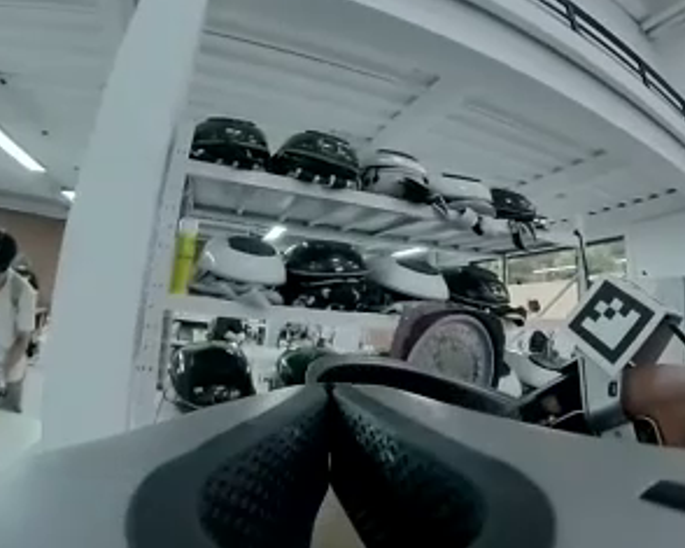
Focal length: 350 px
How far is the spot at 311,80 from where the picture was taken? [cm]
Its depth is about 213.5 centimeters.
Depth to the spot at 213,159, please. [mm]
Maybe 1047 millimeters.
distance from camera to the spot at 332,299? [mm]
Close to 1179 millimeters.
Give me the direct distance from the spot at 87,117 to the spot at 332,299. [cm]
The distance is about 310.8 centimeters.
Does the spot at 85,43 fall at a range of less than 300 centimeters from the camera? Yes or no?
yes
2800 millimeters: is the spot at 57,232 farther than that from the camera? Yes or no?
yes
